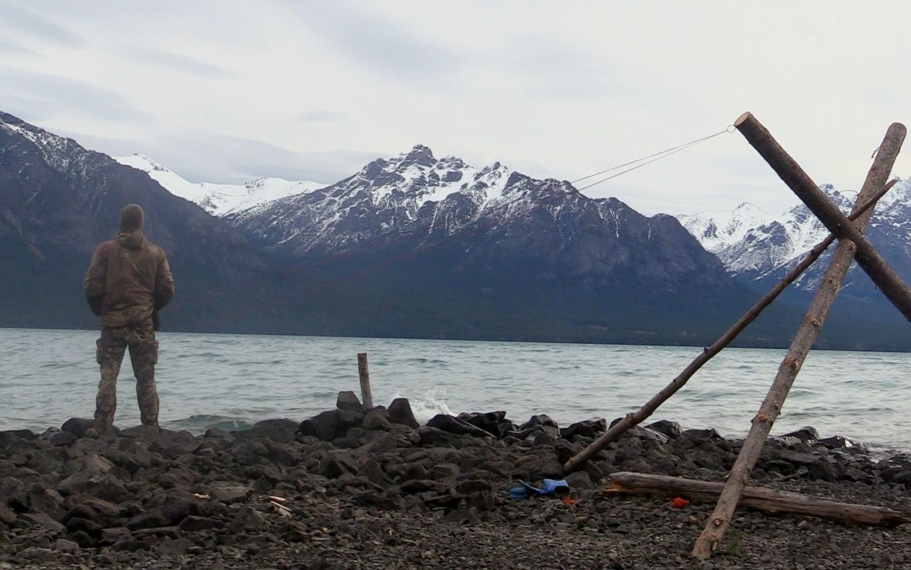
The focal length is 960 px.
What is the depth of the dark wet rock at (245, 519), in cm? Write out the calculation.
Edge pixels: (231, 521), (265, 521)
Physical span ~ 27.5 cm
Span in the image = 265 - 231 = 34 px
Depth = focal length * physical span / span in the image = 960 * 27.5 / 34 = 776.5 cm
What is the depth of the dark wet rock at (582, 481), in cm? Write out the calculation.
Edge pixels: (566, 480), (591, 479)
Physical span ~ 27.1 cm
Span in the image = sqrt((591 - 566)**2 + (480 - 479)**2) = 25 px
Depth = focal length * physical span / span in the image = 960 * 27.1 / 25 = 1040.6 cm
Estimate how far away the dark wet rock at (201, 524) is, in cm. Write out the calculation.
Edge pixels: (178, 524), (224, 523)
Physical span ~ 36.5 cm
Span in the image = sqrt((224 - 178)**2 + (524 - 523)**2) = 46 px
Depth = focal length * physical span / span in the image = 960 * 36.5 / 46 = 761.7 cm
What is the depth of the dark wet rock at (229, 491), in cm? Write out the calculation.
Edge pixels: (209, 492), (249, 493)
Physical span ~ 37.4 cm
Span in the image = sqrt((249 - 209)**2 + (493 - 492)**2) = 40 px
Depth = focal length * physical span / span in the image = 960 * 37.4 / 40 = 897.6 cm
